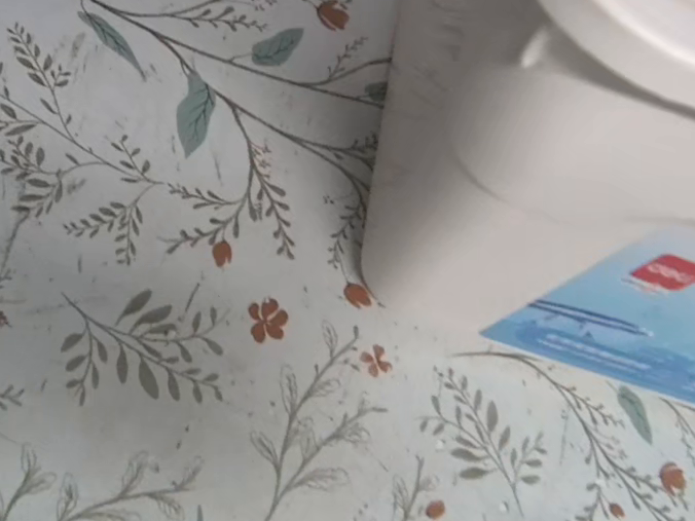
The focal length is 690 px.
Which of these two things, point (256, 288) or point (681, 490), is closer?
point (256, 288)

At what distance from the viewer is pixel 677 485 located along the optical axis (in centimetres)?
29.7

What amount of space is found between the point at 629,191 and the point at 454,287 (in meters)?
0.08

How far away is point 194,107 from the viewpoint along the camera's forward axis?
29.4 cm

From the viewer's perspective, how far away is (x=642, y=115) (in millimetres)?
150

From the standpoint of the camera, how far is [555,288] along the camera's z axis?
0.23 m

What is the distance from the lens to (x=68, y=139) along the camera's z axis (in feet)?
0.89

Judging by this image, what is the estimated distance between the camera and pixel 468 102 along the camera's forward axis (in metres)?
0.17

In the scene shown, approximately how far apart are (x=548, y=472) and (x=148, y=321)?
0.16m

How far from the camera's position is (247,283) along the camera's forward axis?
10.66 inches

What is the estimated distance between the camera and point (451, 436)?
0.27 m

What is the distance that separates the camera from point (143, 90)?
290 mm

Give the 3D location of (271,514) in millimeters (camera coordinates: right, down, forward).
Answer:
(-28, 84, 239)

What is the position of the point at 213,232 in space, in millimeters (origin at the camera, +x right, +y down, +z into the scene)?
(-55, -10, 275)

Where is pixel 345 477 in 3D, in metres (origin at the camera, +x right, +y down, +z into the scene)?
(-0.002, 0.075, 0.253)

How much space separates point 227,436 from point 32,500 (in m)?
0.07

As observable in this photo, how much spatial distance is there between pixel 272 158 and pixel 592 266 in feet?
0.46

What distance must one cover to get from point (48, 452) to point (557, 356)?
191 millimetres

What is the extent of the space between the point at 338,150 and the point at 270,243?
0.05m
